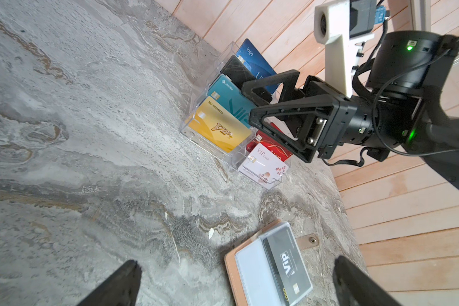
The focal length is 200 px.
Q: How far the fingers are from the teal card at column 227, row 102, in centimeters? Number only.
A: 21.3
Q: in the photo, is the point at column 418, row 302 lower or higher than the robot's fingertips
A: lower
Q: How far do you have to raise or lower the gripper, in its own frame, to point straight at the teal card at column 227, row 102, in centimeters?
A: up 2.7
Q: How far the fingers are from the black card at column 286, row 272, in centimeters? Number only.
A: 23.3
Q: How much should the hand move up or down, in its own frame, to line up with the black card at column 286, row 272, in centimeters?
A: down 18.3
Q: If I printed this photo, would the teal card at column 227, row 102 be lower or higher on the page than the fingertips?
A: higher
